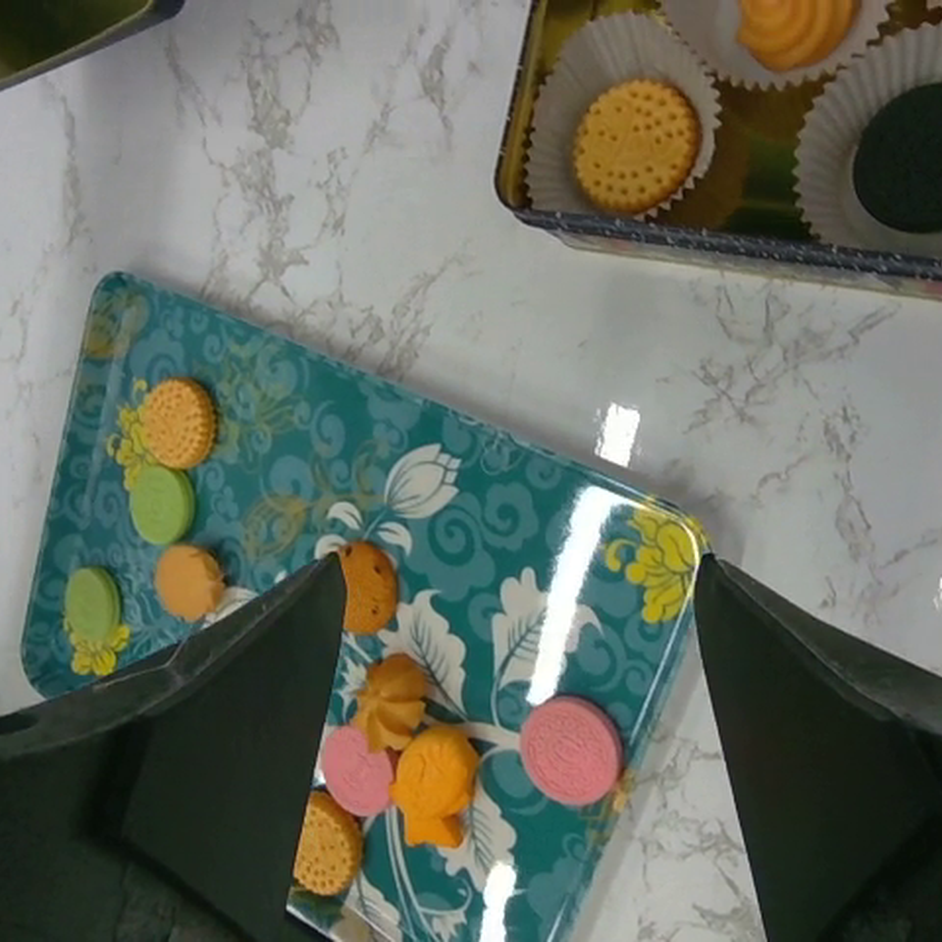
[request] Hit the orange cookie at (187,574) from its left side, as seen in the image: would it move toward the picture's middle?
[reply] yes
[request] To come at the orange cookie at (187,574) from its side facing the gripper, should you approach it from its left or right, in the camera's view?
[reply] right
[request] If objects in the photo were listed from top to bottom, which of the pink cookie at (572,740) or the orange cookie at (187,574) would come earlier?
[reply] the orange cookie
